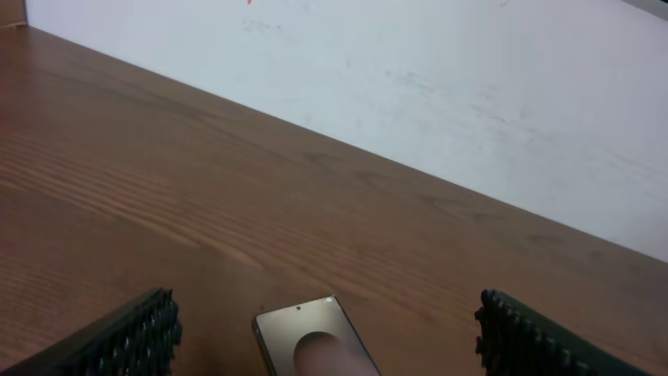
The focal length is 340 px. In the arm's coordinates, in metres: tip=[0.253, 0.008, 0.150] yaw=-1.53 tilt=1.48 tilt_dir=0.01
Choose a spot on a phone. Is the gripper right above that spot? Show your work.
Phone: pixel (311, 345)
Where the gripper would land: below the picture
Offset right in the picture ~ 0.036 m
Offset up in the picture ~ 0.092 m
Picture right, in the arm's axes = (cos(yaw), sin(yaw)) = (cos(-1.53), sin(-1.53)) = (0.041, -0.999)
Picture up, in the arm's axes = (-sin(yaw), cos(yaw)) = (0.999, 0.041)
Move = offset right * picture right + offset up * picture up = 0.036 * (0.041, -0.999) + 0.092 * (0.999, 0.041) = (0.093, -0.032) m
Target = tip + move = (0.253, 0.008) + (0.093, -0.032) = (0.346, -0.024) m
Length of the move = sqrt(0.093**2 + (-0.032)**2) = 0.098 m
Lined up (within 0.02 m)? 0.098 >= 0.02, so no
